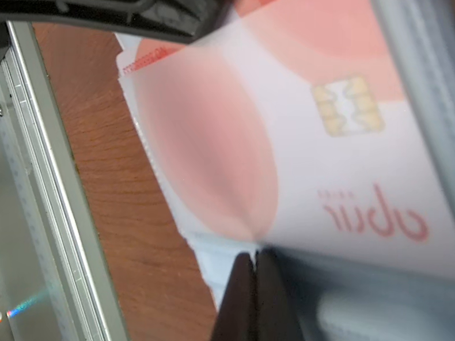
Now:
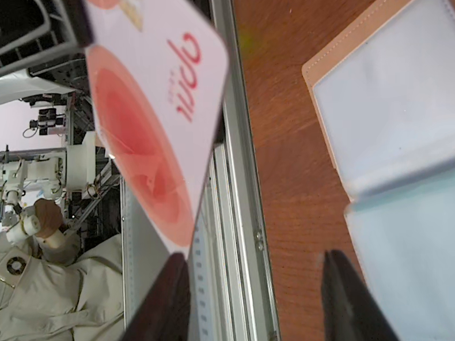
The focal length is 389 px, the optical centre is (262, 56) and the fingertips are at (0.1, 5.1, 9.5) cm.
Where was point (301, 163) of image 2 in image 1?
[85, 53]
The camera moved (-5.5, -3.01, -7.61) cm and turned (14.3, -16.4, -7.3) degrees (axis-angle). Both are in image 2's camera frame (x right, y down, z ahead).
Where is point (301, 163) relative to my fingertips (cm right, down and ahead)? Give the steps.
In image 1: (85, 53)
Lens distortion: small
Without the rotation = (85, 53) rotated by (-14.3, 16.4, 7.3) degrees = (200, 134)
Disparity in x = 200 - 301 = -101 px
Pixels from centre = 200 - 262 = -62 px
Depth = (focal length · move right - pixels from centre · move ahead) / disparity = (389 · (-5.5) - (-62) · (-7.61)) / (-101) = (-2139.5 - 471.82) / (-101) = -2611.32 / (-101) = 25.9 cm
Right of the camera ≈ 2.6 cm
Down from the camera ≈ 6.6 cm
Offset = (right, down, depth) - fingertips = (2.6, 6.6, 25.9) - (0.1, 5.1, 9.5) = (2.5, 1.5, 16.4) cm
If I closed now, would that point be between the fingertips? no
